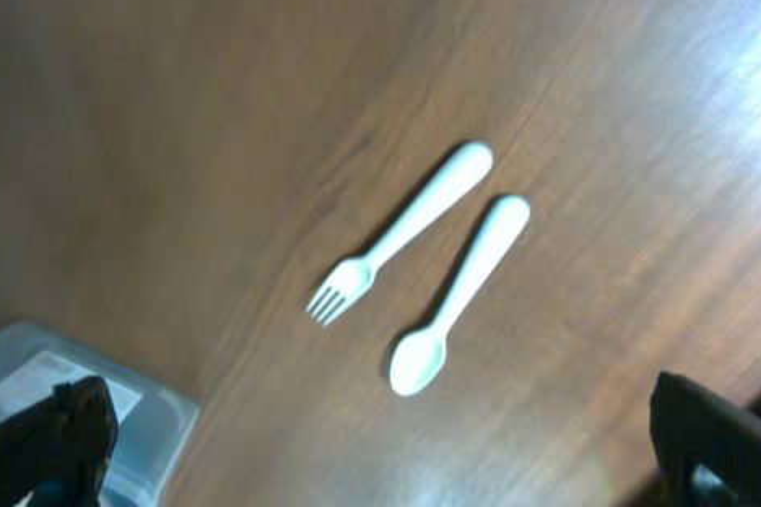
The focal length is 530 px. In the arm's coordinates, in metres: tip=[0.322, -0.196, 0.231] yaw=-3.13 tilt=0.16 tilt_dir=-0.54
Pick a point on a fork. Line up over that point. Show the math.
Fork: pixel (399, 231)
Going straight down, the gripper lands at: (424, 137)
Gap right in the picture ≈ -0.013 m
Gap up in the picture ≈ -0.059 m
Picture right, in the arm's axes = (cos(yaw), sin(yaw)) = (cos(-3.13), sin(-3.13)) = (-1.000, -0.012)
Picture up, in the arm's axes = (-sin(yaw), cos(yaw)) = (0.012, -1.000)
Move = gap right × picture right + gap up × picture up = -0.013 × (-1.000, -0.012) + (-0.059) × (0.012, -1.000) = (0.012, 0.059) m
New position = tip + move = (0.322, -0.196) + (0.012, 0.059) = (0.334, -0.137) m
Length of the move = √(0.012² + 0.059²) = 0.060 m
Already lined up (within 0.02 m)? 0.060 ≥ 0.02, so no
